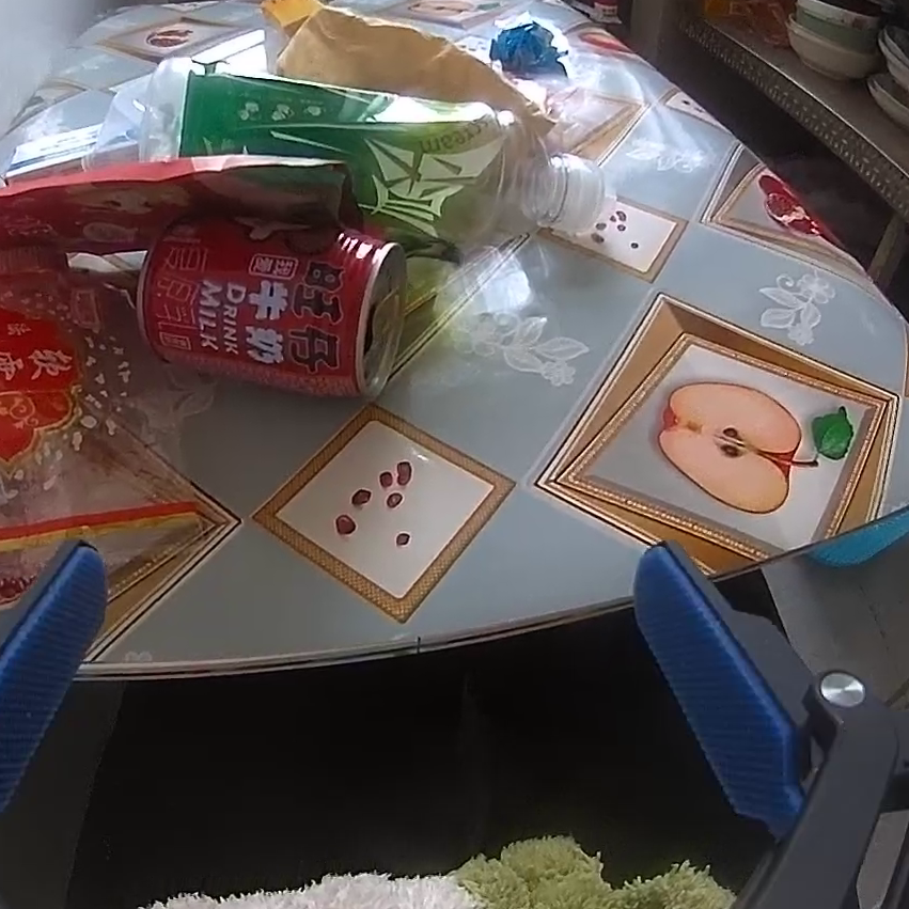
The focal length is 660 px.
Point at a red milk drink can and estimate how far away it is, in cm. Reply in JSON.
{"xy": [272, 302], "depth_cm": 22.6}
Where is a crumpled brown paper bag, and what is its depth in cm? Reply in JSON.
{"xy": [406, 51], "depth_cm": 33.4}
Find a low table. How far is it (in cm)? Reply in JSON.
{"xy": [630, 334], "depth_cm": 28.1}
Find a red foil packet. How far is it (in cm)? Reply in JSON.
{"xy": [107, 206], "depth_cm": 23.3}
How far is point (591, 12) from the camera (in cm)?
108.3
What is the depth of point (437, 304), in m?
0.30
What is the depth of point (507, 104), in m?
0.34
